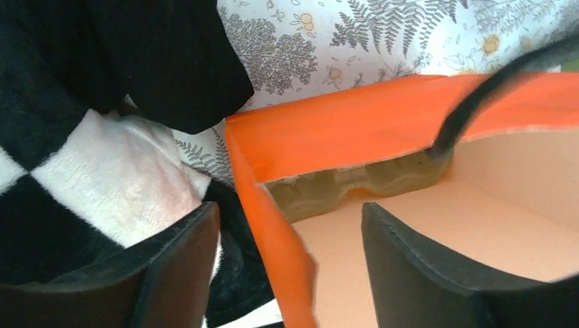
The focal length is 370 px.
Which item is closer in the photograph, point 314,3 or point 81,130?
point 81,130

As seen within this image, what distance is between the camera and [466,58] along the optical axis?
40.0cm

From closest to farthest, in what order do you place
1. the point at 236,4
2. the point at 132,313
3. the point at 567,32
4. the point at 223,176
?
1. the point at 132,313
2. the point at 236,4
3. the point at 223,176
4. the point at 567,32

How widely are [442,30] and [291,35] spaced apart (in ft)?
0.536

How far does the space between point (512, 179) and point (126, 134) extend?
0.999 ft

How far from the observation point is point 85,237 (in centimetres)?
22.9

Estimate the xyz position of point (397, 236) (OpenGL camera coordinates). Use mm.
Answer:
(30, -20, -103)

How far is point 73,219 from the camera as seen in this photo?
0.737ft

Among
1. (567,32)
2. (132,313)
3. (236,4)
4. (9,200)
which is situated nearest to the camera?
(132,313)

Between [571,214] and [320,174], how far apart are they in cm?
19.6

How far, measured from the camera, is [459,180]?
359 millimetres

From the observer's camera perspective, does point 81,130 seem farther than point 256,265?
No

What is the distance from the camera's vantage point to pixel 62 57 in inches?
10.28

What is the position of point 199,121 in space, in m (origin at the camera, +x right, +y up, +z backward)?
(-0.077, 0.036, -0.321)

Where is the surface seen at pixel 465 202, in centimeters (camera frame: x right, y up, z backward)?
(15.3, -3.3, -32.0)

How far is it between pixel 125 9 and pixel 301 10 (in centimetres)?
17.1

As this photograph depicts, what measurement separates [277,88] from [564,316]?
1.115ft

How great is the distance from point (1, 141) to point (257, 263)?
243 millimetres

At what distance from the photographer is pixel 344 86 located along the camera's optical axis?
380 millimetres

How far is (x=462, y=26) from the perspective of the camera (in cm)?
39.0

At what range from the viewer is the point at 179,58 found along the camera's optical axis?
0.279 m

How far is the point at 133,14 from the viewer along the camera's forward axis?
24.1 cm
